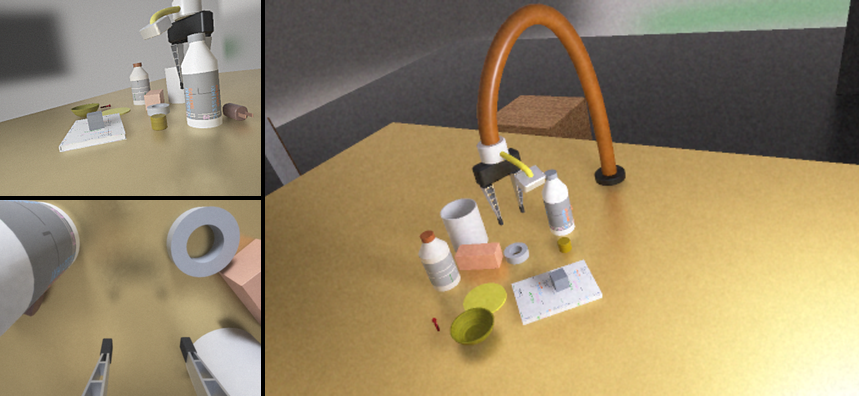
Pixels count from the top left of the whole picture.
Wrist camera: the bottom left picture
Can you tell if the spot at (210,239) is more than 7 centimetres away from the camera?
Options: Yes | No
-> Yes
how much farther is the spot at (146,228) compared to the spot at (46,204)
Options: 1.1 centimetres | 0.5 centimetres | 2.5 centimetres
-> 2.5 centimetres
From this vantage point, how far off is the spot at (106,318)?
Options: 21.3 centimetres | 44.2 centimetres | 10.3 centimetres | 91.7 centimetres
-> 21.3 centimetres
